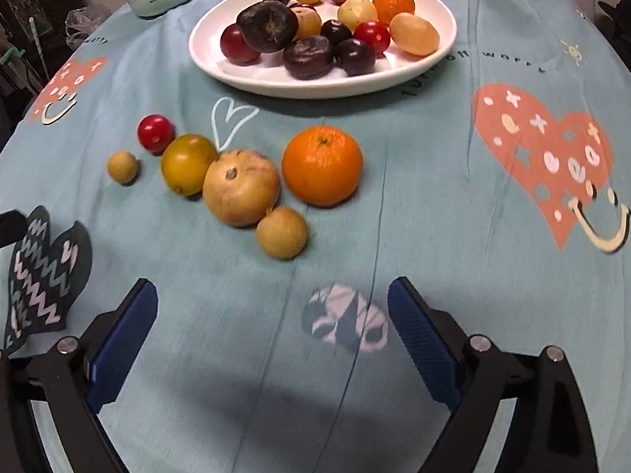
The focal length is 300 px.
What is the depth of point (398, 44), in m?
0.21
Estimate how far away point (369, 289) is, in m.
0.15
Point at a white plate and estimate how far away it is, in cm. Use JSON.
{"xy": [249, 80], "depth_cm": 19.1}
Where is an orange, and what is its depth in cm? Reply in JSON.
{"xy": [323, 160], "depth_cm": 15.3}
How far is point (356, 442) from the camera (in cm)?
10.7
